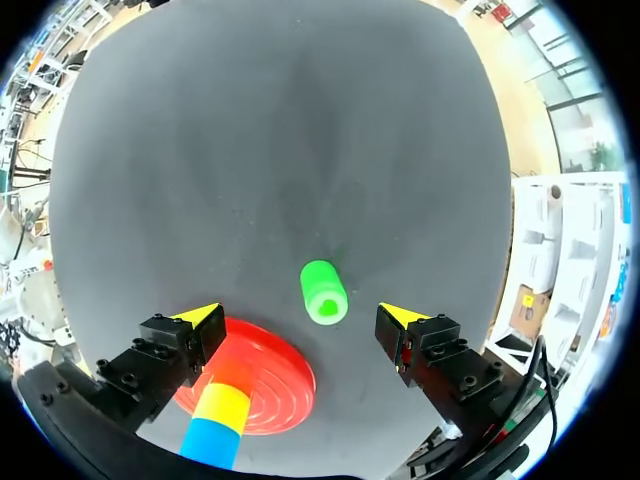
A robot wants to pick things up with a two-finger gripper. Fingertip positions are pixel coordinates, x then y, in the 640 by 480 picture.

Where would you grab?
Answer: [[289, 293], [354, 277]]

